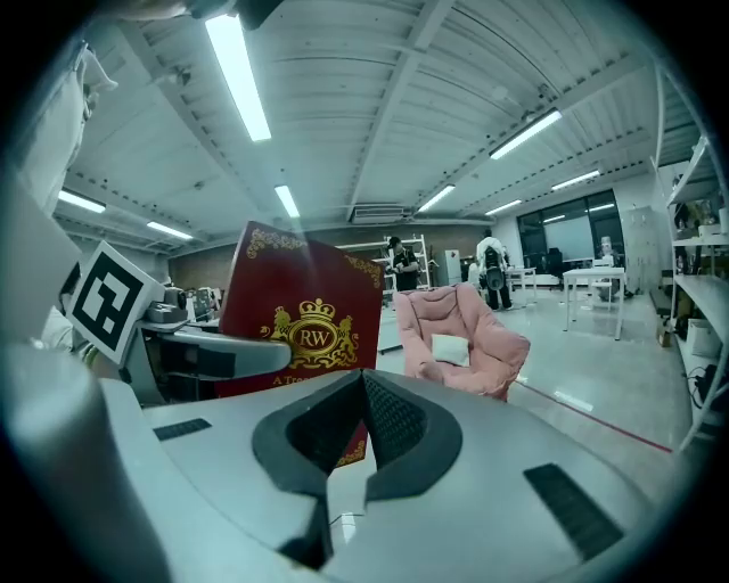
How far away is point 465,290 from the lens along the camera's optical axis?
1.125 meters

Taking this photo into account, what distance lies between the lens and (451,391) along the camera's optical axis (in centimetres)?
8.1

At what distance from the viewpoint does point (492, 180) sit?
114.51 inches

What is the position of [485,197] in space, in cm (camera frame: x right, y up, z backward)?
(322.8, 243.4, -375.8)

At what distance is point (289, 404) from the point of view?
0.217 ft

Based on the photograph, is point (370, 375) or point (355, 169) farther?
point (355, 169)

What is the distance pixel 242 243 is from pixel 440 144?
299.2 cm

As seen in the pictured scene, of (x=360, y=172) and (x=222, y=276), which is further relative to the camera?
(x=222, y=276)

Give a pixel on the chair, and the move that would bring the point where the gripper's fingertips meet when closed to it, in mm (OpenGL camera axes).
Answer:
[461, 342], offset (592, -278, -835)

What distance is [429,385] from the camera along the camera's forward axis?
0.301 ft

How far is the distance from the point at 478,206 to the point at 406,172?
3.109 metres

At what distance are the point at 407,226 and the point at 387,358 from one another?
12.769 feet

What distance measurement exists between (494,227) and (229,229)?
8139 millimetres

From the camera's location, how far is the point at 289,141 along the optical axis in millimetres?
1633

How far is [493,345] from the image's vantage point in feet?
2.515

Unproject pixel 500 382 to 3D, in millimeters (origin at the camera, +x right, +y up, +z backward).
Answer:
(613, -429, -604)

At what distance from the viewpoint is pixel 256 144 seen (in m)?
1.508

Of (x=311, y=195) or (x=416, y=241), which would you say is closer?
(x=311, y=195)
